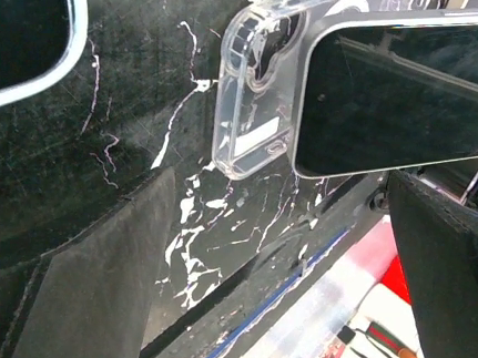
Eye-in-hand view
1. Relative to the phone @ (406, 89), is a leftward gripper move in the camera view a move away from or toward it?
Away from.
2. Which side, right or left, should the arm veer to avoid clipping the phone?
Left.
